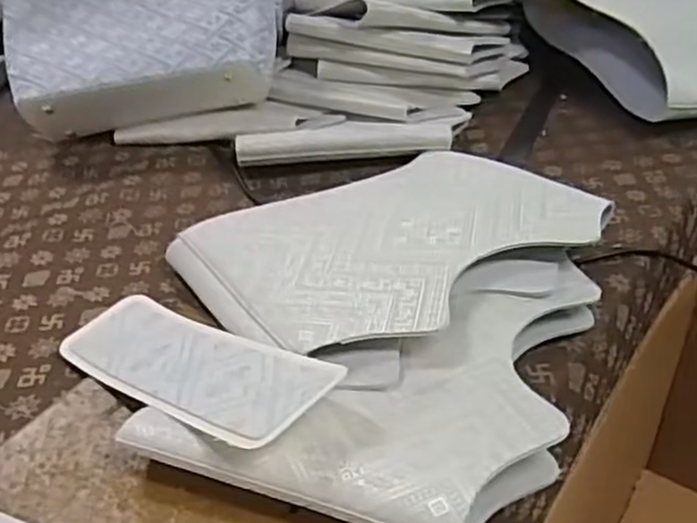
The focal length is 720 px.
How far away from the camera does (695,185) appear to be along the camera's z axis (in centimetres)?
73.6

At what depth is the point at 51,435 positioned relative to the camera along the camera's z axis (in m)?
0.520

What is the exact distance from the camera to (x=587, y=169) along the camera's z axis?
765 mm

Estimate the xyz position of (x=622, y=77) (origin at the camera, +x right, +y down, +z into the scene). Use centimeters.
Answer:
(32.5, -21.7, 85.2)

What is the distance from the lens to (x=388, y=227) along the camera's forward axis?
631mm

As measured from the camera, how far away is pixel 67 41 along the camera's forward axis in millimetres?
886

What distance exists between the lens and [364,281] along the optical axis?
0.574 metres

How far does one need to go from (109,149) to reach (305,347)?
0.501 metres

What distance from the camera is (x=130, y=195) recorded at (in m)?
0.801

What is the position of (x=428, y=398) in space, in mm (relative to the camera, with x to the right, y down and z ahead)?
(54, 93, 483)

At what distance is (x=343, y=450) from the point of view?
0.440 m

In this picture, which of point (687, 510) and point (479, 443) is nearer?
point (479, 443)

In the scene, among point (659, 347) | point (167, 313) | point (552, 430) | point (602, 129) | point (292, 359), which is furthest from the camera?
point (659, 347)

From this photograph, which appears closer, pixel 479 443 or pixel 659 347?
pixel 479 443

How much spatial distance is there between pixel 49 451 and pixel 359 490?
235mm

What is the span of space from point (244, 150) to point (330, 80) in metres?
0.203

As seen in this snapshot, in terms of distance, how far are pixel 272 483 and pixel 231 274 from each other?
224mm

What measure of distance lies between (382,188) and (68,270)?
0.310 meters

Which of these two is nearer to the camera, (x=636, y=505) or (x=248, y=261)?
(x=248, y=261)

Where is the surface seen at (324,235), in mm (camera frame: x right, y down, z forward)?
(-21, -23, 635)

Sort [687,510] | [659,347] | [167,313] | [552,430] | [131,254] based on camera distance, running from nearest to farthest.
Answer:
[552,430], [167,313], [131,254], [659,347], [687,510]

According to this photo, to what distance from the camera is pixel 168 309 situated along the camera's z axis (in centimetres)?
61.6

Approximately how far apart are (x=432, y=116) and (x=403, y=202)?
22.6 centimetres
